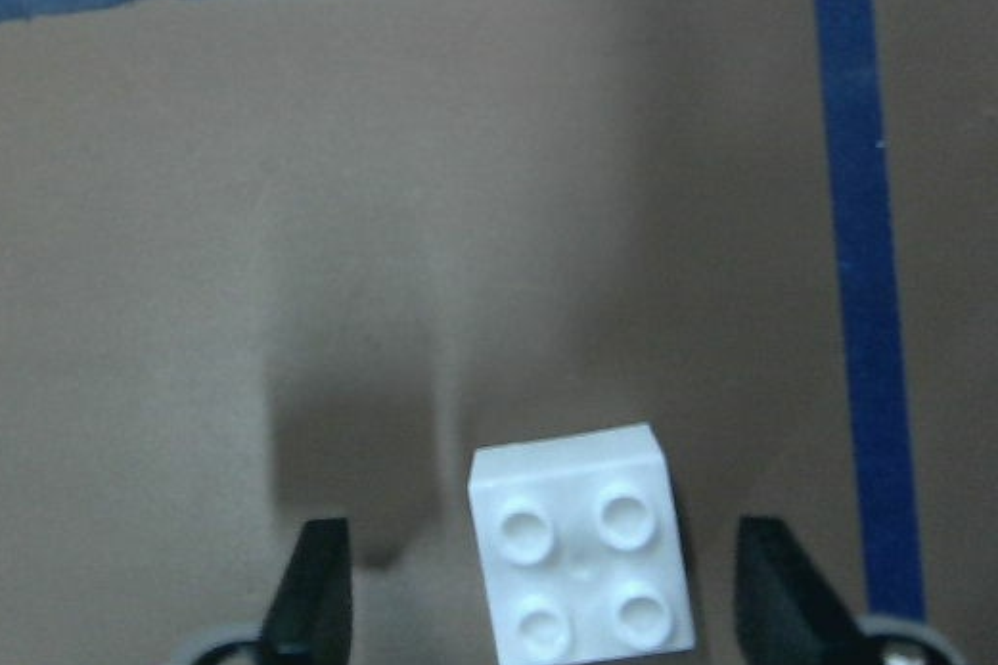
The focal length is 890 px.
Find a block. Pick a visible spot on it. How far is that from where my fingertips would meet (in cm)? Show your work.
Where the fingertips would meet: pixel (550, 548), depth ≈ 16.0 cm
Block: pixel (573, 512), depth ≈ 14.8 cm
Forward = object depth - fingertip depth = 14.8 - 16.0 = -1.2 cm
Right of the fingertips ≈ 0.3 cm
Down from the fingertips ≈ -1.0 cm
Distance = √(forward² + right² + down²) = √((-1.2)² + 0.3² + (-1.0)²) = 1.6 cm
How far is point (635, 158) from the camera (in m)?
0.16
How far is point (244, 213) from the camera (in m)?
0.17
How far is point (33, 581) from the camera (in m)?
0.17
